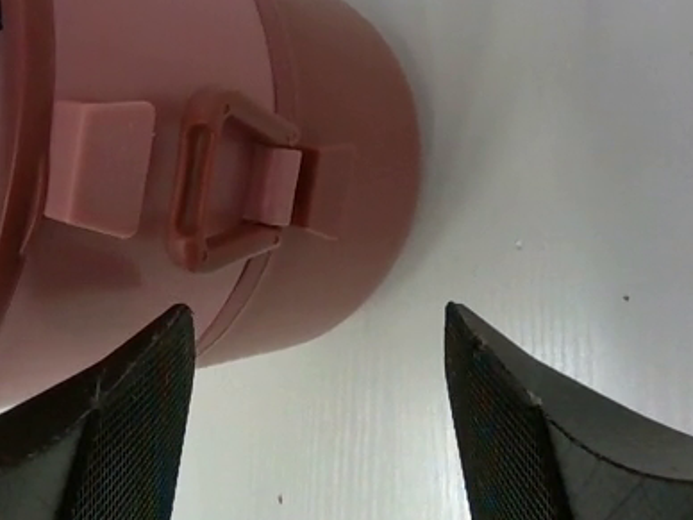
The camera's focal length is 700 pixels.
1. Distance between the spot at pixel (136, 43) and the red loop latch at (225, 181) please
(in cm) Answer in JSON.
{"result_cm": 3.5}
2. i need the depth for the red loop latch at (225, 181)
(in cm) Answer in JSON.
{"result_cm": 15.1}
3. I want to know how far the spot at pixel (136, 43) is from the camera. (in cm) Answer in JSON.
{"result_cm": 12.9}
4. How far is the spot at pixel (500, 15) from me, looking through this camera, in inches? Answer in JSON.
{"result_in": 9.4}
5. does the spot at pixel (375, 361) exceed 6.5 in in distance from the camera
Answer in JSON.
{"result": true}
